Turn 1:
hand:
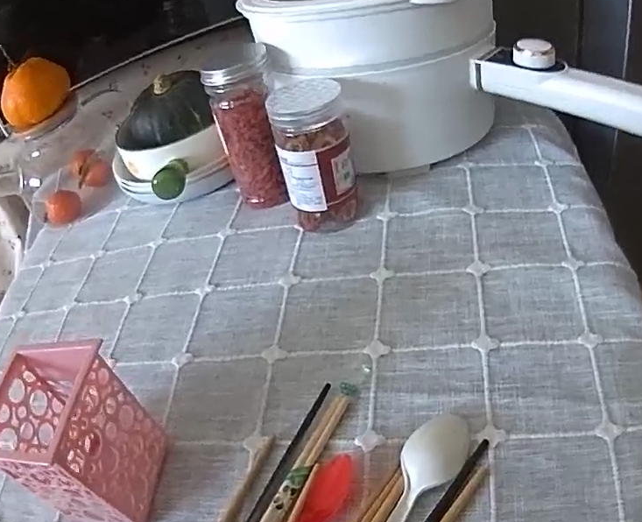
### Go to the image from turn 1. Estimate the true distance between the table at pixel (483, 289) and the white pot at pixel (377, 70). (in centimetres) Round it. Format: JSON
{"estimate_cm": 19}

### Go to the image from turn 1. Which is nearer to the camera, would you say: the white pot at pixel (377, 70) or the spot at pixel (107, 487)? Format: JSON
{"estimate": "spot at pixel (107, 487)"}

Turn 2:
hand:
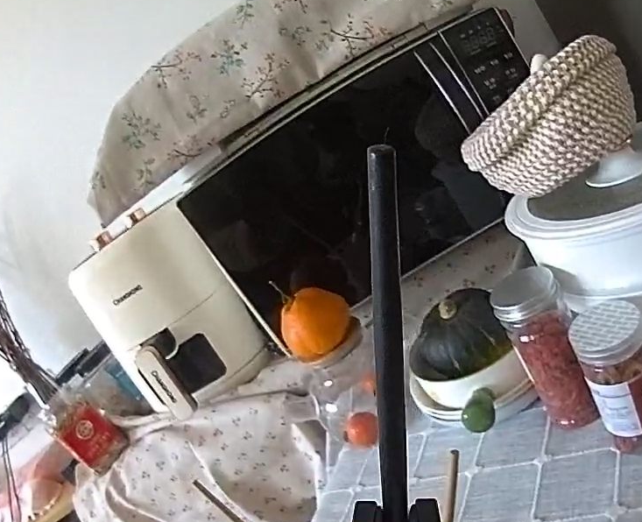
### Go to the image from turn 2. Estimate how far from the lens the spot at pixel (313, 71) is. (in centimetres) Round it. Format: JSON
{"estimate_cm": 59}

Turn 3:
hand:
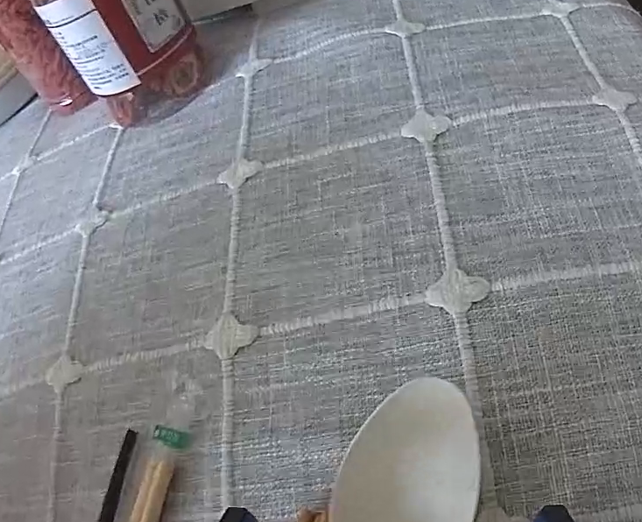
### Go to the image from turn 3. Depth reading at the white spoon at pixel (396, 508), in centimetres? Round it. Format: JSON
{"estimate_cm": 11}

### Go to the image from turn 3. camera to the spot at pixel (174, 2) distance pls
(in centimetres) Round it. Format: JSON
{"estimate_cm": 22}

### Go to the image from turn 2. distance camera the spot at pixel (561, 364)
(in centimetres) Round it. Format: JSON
{"estimate_cm": 41}

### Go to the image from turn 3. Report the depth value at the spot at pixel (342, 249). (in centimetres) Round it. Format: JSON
{"estimate_cm": 17}

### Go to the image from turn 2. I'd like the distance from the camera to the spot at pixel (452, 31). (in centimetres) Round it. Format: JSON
{"estimate_cm": 57}

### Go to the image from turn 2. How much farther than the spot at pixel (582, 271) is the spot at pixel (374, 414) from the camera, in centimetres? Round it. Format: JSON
{"estimate_cm": 23}

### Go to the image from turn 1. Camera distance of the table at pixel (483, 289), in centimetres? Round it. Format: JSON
{"estimate_cm": 37}

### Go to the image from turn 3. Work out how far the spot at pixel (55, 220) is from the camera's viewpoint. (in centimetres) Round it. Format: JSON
{"estimate_cm": 24}

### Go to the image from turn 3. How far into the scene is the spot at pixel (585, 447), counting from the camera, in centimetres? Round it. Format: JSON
{"estimate_cm": 12}

